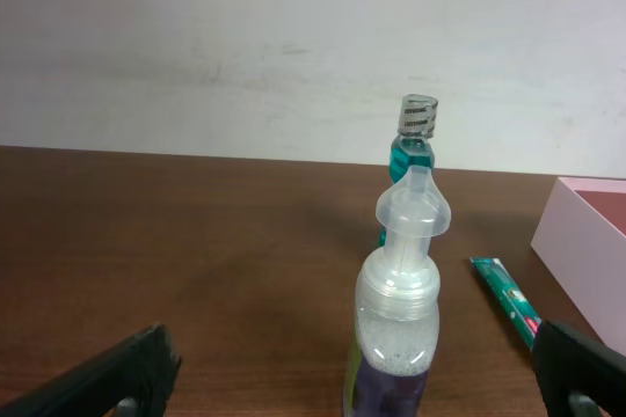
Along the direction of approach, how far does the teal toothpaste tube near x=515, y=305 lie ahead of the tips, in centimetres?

About 20.0 centimetres.

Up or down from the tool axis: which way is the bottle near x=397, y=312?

Go down.

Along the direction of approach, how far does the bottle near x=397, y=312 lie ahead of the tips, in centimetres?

About 7.5 centimetres.

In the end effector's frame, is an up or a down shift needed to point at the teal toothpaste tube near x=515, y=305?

Shift down.

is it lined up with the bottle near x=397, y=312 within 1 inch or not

nope

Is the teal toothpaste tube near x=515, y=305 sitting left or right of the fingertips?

Confirmed: right.

